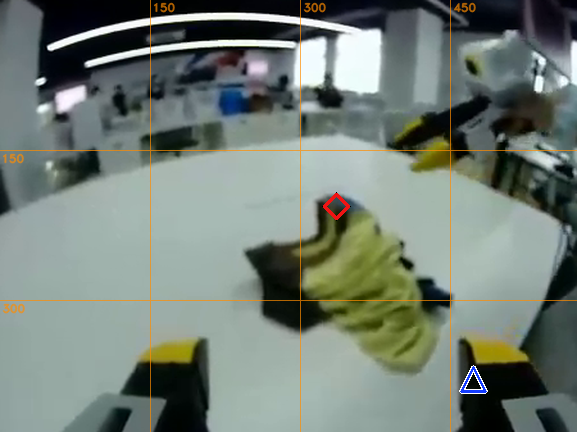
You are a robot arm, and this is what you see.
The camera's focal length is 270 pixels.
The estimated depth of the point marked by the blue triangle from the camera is 65 millimeters.
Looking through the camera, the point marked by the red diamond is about 410 millimeters away.
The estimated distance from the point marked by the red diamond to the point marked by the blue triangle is 352 millimeters.
